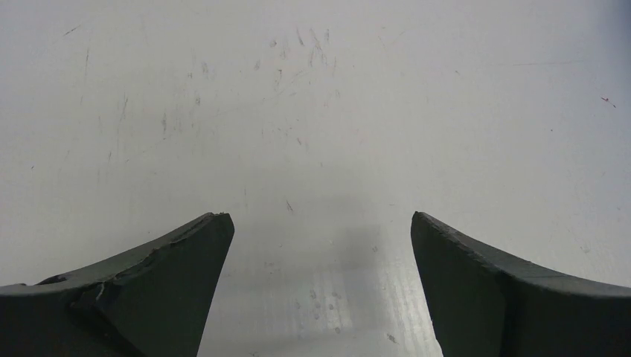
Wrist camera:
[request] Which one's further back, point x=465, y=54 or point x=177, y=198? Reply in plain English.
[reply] When point x=465, y=54 and point x=177, y=198 are compared by camera distance, the farther is point x=465, y=54.
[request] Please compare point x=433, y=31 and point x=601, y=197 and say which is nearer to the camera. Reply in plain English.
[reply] Point x=433, y=31 and point x=601, y=197 differ in depth, and the closer of them is point x=601, y=197.
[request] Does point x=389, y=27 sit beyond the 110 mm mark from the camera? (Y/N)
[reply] Y
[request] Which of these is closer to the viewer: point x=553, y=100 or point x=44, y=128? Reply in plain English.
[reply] Between point x=553, y=100 and point x=44, y=128, the one that comes first in depth is point x=44, y=128.
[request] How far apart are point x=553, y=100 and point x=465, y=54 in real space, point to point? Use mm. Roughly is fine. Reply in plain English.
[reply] The distance separating point x=553, y=100 and point x=465, y=54 is roughly 83 mm.
